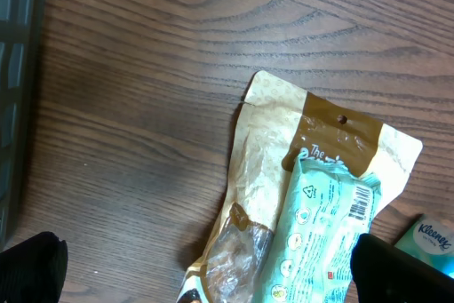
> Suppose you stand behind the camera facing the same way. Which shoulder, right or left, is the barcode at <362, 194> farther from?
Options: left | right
left
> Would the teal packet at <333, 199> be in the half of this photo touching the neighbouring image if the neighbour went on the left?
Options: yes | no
no
